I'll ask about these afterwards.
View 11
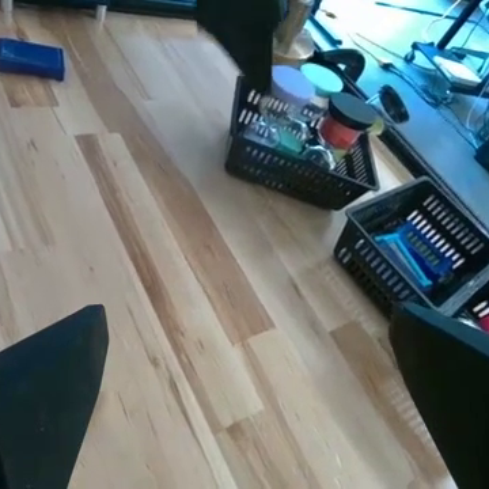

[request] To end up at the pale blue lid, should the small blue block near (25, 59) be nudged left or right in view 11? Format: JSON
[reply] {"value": "right"}
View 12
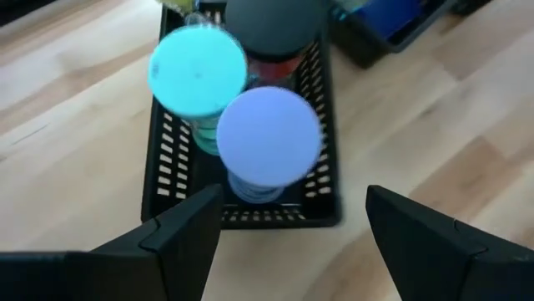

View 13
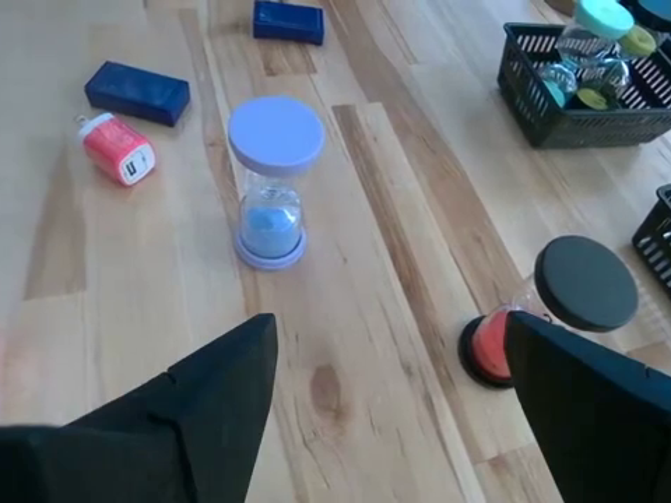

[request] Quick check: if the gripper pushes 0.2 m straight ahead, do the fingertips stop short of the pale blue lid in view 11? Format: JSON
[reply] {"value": true}
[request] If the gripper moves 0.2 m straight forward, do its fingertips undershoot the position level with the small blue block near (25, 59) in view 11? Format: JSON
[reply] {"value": true}
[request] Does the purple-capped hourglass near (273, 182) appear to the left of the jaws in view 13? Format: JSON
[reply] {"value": true}
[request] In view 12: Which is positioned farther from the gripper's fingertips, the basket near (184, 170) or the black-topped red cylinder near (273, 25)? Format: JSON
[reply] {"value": "basket"}
